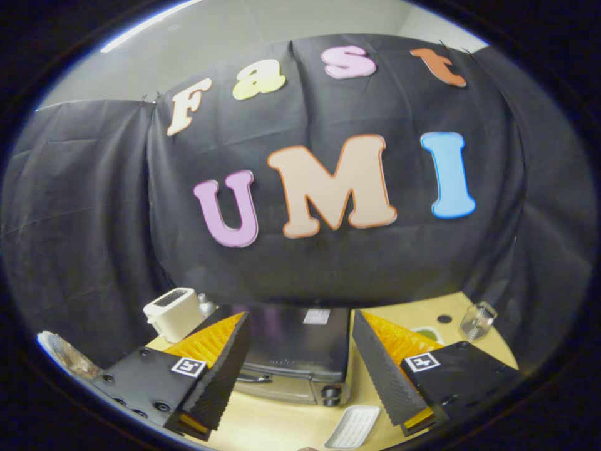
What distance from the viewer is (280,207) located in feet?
2.174

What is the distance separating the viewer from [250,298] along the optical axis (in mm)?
797

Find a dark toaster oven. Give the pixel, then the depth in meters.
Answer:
(298, 351), 0.275 meters

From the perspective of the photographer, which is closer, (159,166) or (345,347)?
(345,347)

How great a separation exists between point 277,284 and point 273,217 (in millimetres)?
296

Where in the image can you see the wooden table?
[273,426]

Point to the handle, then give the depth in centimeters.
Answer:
[253,379], 33.4 centimeters

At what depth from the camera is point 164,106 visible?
73.0cm

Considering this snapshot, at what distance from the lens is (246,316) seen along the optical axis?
5.12 inches

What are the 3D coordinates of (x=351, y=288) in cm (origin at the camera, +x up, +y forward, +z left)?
(-24.8, 66.2, -17.6)

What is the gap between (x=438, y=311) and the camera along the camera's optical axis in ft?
1.601

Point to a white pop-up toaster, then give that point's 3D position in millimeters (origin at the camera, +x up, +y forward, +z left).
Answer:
(173, 312), at (-306, 500, 401)

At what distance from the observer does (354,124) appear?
1.776 ft

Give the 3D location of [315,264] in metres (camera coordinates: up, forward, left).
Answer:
(-0.151, 0.680, -0.050)

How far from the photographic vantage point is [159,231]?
2.649 feet

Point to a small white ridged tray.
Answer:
[353, 427]

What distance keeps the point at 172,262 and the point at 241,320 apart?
36.74 inches

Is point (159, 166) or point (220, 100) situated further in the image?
point (159, 166)

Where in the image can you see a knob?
[330,394]

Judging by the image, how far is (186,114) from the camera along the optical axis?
0.703 metres

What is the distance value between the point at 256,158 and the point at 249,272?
0.486 metres

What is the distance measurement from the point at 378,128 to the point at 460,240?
49.0 centimetres

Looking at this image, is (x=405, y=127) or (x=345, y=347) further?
(x=405, y=127)
